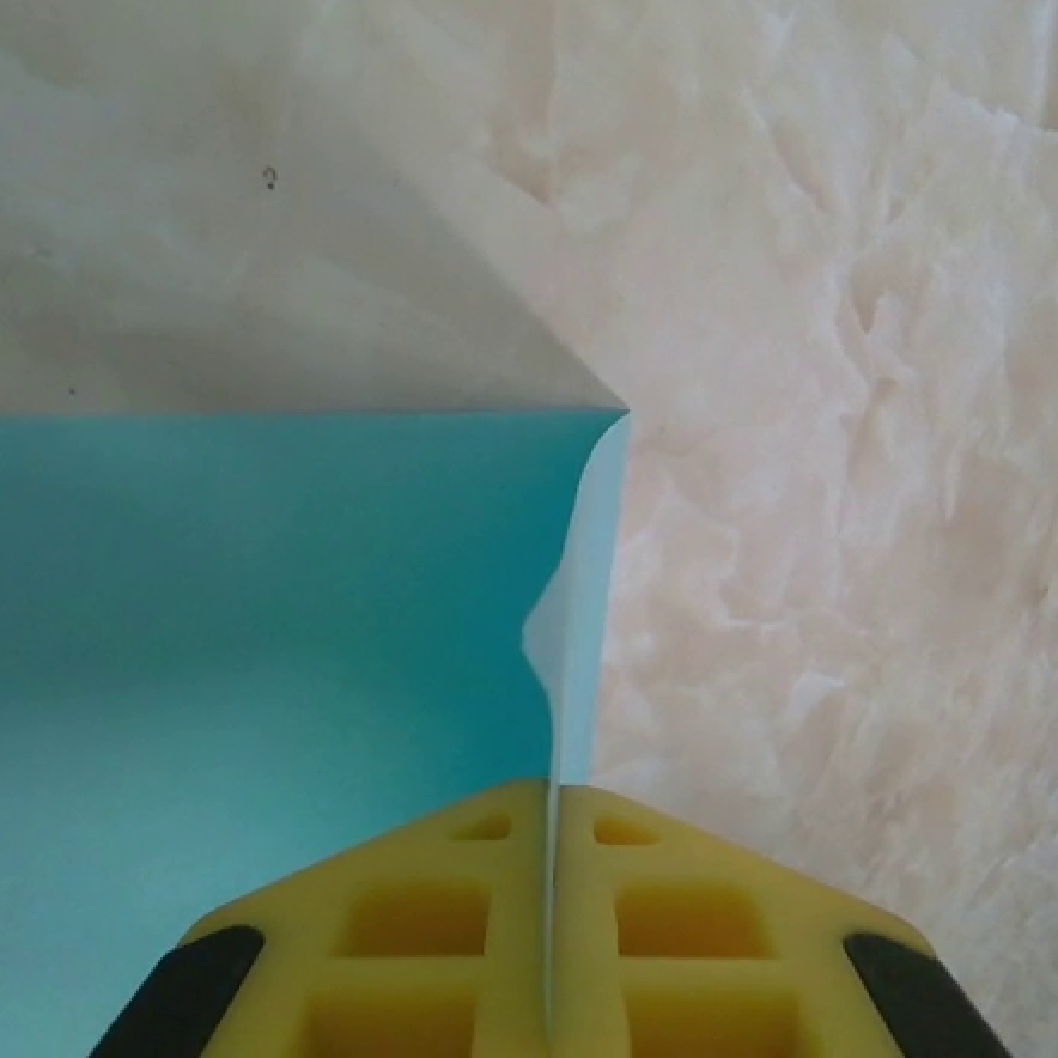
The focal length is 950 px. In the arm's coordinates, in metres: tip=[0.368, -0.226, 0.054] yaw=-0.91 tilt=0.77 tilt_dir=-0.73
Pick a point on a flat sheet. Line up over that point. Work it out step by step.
Flat sheet: at (178, 700)
Spot straight below the gripper: (349, 693)
Gap right in the image ≈ -0.021 m
Gap up in the image ≈ 0.007 m
Image right, in the arm's axes = (cos(yaw), sin(yaw)) = (cos(-0.91), sin(-0.91)) = (0.614, -0.790)
Image up, in the arm's axes = (-sin(yaw), cos(yaw)) = (0.790, 0.614)
Move = gap right × image right + gap up × image up = -0.021 × (0.614, -0.790) + 0.007 × (0.790, 0.614) = (-0.007, 0.021) m
Goal = tip + move = (0.368, -0.226) + (-0.007, 0.021) = (0.361, -0.205) m
Distance to move = √((-0.007)² + 0.021²) = 0.022 m
Lined up before the move (within 0.02 m)? 0.022 ≥ 0.02, so no
